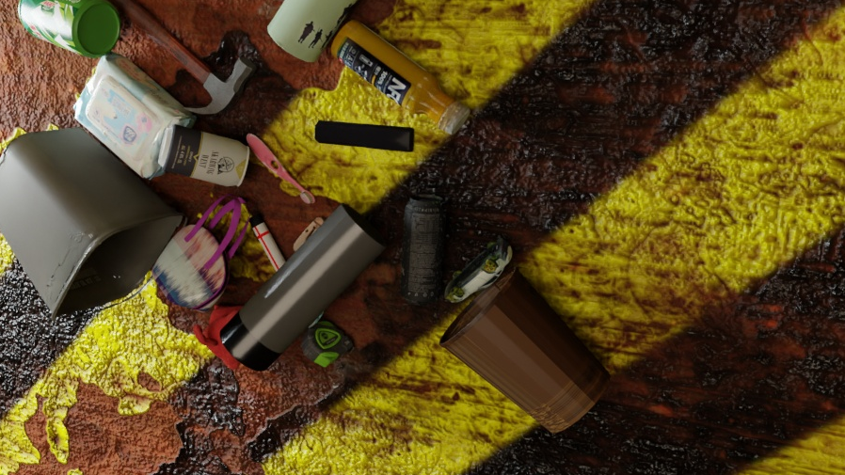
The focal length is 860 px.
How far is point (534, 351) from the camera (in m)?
0.975
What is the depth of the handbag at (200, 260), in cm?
123.1
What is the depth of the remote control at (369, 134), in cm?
112.1
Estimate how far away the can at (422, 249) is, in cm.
110.1
